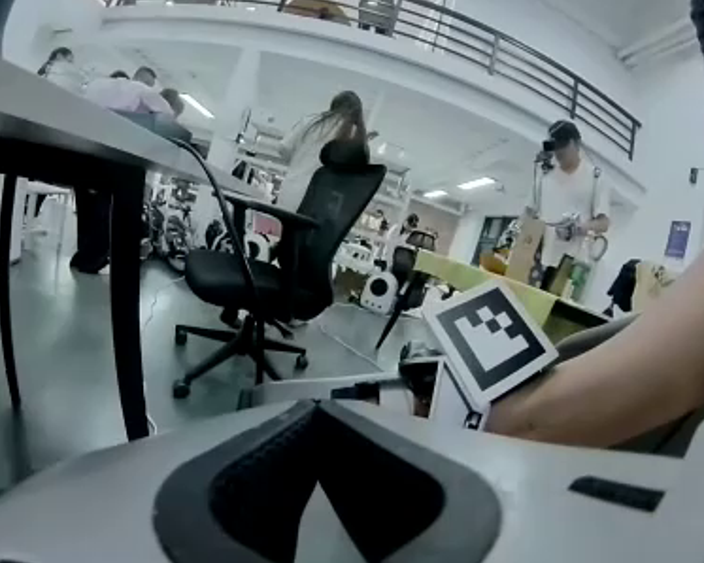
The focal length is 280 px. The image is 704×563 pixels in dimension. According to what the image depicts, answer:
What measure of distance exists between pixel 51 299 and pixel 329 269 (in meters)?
1.401

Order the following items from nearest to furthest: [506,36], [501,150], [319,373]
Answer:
[319,373] → [506,36] → [501,150]

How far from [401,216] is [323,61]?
184.9 cm

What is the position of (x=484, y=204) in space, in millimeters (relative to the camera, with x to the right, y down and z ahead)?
(2705, -1515, 5535)

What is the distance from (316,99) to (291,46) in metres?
1.312

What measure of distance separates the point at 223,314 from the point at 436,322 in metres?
1.063

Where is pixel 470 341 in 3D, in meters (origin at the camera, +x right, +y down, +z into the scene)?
(0.069, 0.035, 0.163)

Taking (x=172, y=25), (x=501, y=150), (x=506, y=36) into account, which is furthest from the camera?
(x=501, y=150)

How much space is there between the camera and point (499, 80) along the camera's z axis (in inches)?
102.23

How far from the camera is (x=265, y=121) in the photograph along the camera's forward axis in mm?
2801

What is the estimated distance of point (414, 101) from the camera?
9.788 ft

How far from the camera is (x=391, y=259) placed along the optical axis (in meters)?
3.191

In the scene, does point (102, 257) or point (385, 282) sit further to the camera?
point (385, 282)

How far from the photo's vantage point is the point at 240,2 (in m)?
2.480

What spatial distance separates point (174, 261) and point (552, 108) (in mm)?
4283

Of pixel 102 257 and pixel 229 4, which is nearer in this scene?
pixel 102 257

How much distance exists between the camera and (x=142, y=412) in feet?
1.592

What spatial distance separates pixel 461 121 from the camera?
10.412 ft

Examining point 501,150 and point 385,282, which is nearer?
point 385,282

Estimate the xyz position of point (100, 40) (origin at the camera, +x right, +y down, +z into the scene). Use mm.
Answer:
(-3181, -3162, 2132)

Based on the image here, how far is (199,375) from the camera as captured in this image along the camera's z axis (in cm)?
91.2

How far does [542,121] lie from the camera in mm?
2783

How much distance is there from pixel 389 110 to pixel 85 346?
13.237 feet
